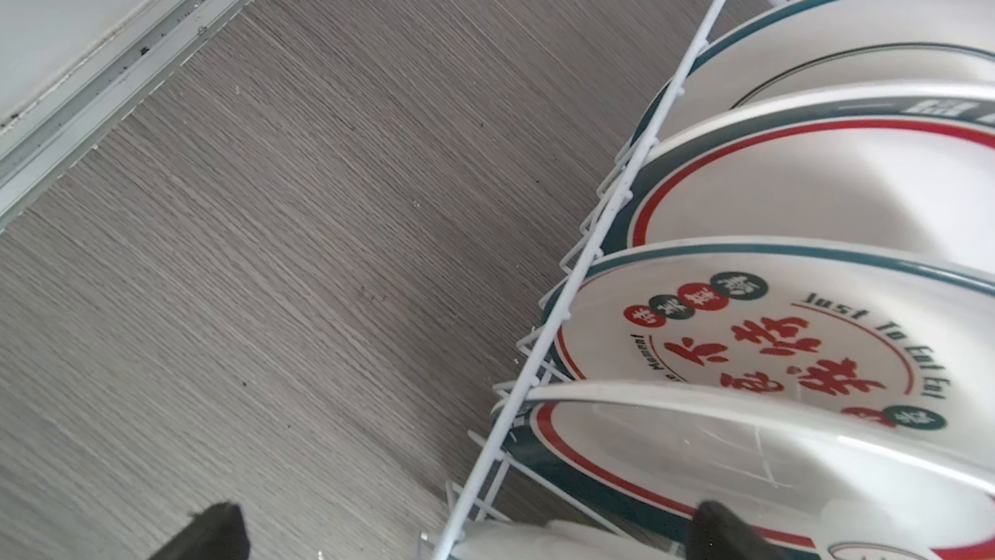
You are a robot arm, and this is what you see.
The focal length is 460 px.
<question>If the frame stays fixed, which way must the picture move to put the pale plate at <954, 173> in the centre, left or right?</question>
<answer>left</answer>
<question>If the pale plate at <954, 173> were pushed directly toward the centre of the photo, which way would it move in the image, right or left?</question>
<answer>left</answer>
